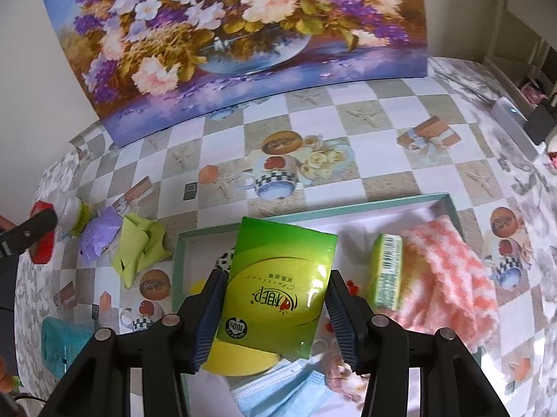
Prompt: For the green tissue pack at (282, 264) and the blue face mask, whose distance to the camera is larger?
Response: The blue face mask.

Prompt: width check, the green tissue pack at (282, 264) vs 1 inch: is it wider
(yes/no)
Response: Yes.

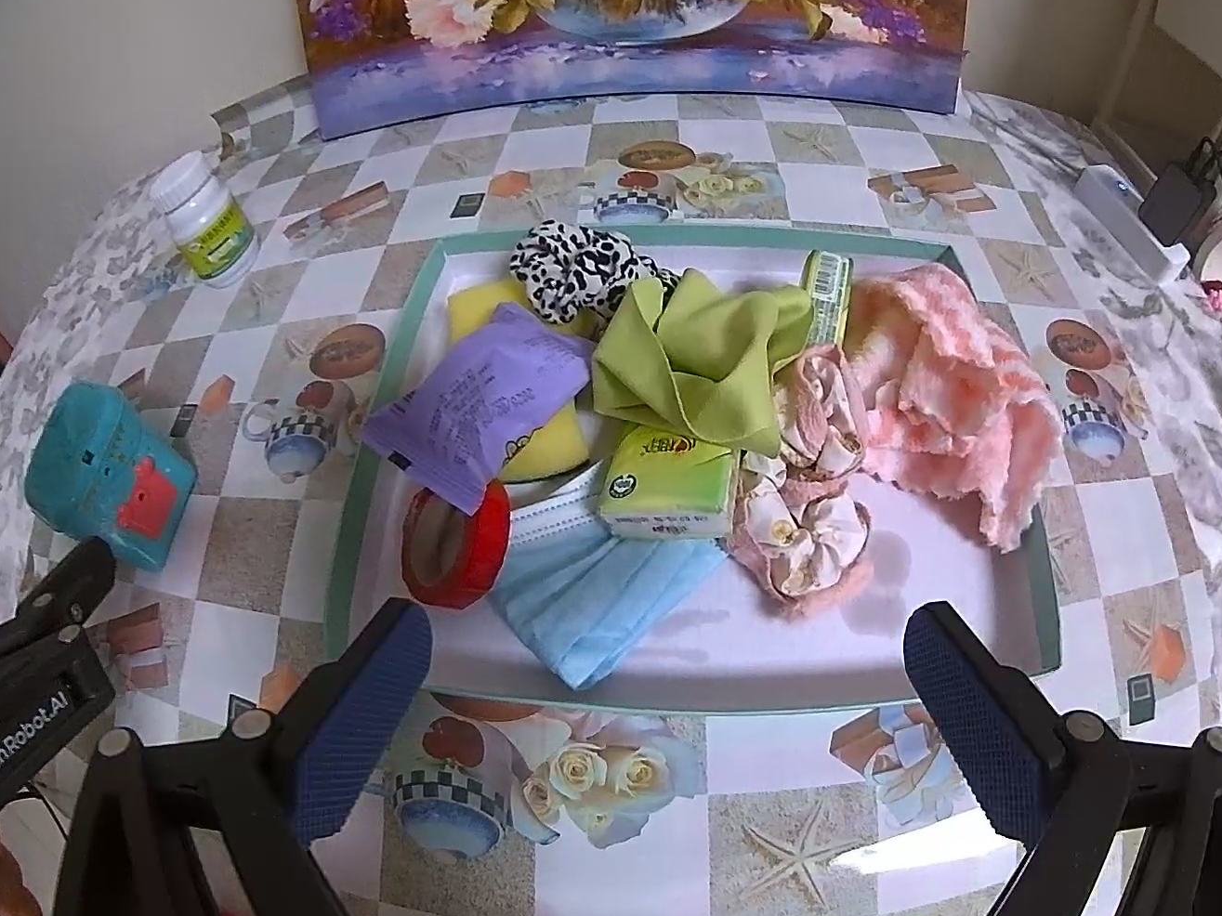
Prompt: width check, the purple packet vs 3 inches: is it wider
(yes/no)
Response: No.

